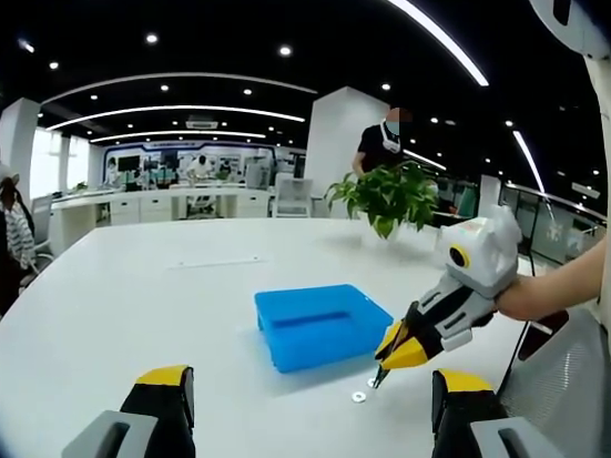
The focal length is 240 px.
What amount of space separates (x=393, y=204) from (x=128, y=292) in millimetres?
764

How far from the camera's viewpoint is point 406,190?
28.00 inches

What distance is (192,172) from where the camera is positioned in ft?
15.07

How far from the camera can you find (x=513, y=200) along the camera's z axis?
370.1 centimetres

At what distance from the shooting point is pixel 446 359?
0.27 metres

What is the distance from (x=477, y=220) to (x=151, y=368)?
40.5 cm

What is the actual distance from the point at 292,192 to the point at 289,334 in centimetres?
288.5

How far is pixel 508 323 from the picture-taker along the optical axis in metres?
0.35

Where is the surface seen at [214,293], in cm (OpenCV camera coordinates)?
(-17.6, 11.9, 41.4)

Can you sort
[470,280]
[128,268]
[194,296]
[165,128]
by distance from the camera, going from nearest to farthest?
[470,280]
[194,296]
[128,268]
[165,128]

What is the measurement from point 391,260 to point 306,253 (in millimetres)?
287

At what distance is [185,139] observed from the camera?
4.62 meters

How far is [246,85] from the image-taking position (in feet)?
11.54

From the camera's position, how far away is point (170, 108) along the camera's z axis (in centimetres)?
365.1

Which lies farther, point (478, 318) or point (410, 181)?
point (410, 181)

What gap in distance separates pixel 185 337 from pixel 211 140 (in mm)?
5436

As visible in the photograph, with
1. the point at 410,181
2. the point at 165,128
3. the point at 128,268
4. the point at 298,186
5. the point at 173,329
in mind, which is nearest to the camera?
the point at 173,329

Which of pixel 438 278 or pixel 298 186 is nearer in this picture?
pixel 438 278

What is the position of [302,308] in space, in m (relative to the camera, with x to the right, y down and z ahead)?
(-0.006, 0.125, 0.352)

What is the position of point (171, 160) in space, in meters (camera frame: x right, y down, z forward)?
(-3.014, -1.637, 4.527)

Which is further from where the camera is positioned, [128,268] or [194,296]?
[128,268]

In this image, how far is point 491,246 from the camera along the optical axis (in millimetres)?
163

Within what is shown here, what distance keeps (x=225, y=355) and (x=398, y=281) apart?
46.6 cm
